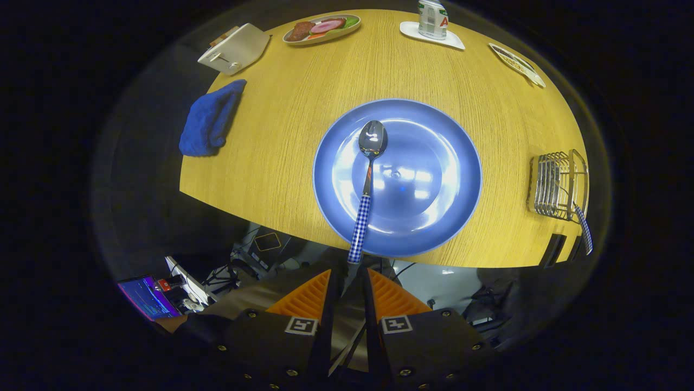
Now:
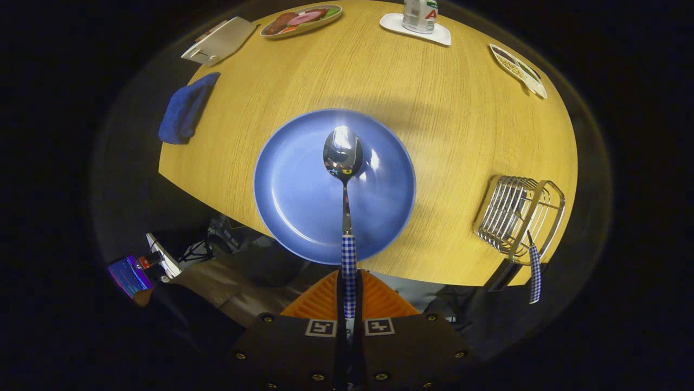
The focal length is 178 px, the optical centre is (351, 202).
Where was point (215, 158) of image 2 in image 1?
[257, 165]
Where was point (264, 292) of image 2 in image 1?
hidden
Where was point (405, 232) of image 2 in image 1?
[476, 218]
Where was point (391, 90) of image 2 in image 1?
[437, 89]
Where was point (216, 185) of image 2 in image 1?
[259, 194]
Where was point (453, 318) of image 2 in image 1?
[492, 316]
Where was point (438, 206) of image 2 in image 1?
[500, 190]
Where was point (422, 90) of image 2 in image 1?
[461, 89]
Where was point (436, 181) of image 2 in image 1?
[493, 166]
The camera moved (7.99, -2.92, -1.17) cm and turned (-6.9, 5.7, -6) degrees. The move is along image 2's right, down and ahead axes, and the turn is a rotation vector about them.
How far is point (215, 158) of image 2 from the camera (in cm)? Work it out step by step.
Same point in image 1: (257, 165)
Lens distortion: too large to triangulate
Depth ≈ 26.0 cm
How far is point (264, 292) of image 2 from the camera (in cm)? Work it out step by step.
Same point in image 1: hidden, so can't triangulate
Depth ≈ 25.9 cm
